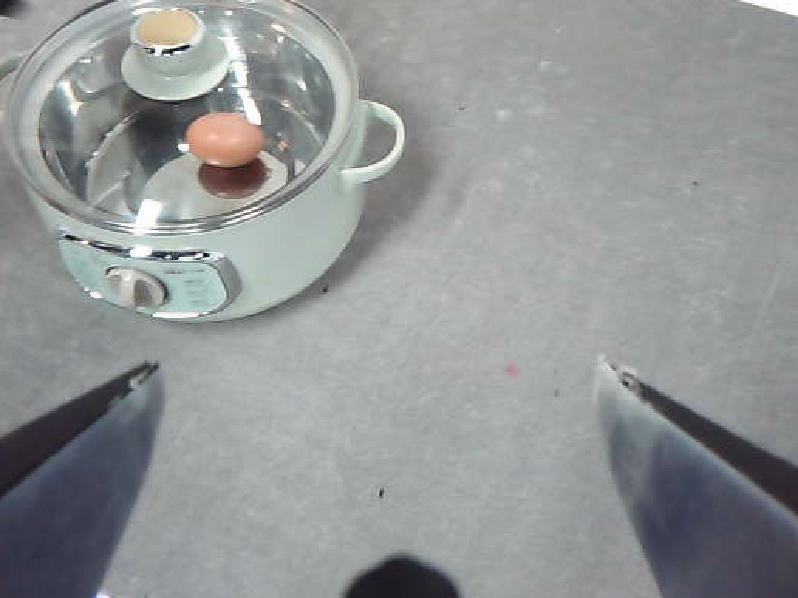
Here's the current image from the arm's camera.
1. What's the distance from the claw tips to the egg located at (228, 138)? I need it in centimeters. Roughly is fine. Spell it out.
Thirty-nine centimetres.
